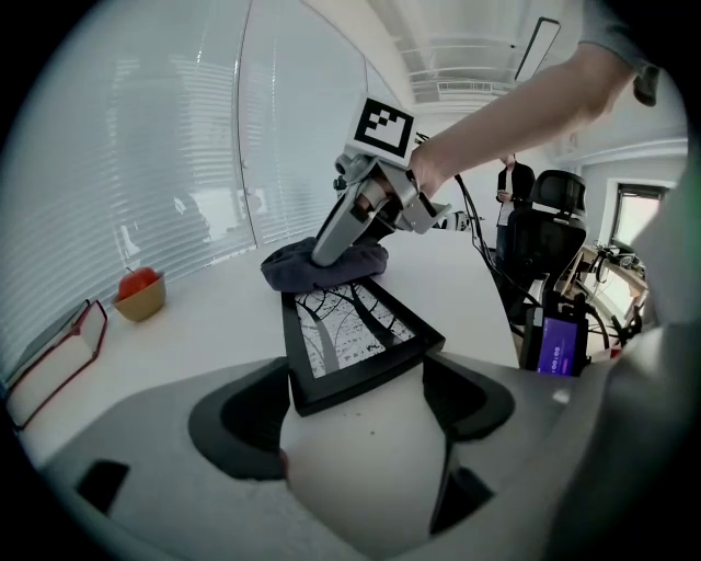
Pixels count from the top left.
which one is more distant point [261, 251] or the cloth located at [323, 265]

Point [261, 251]

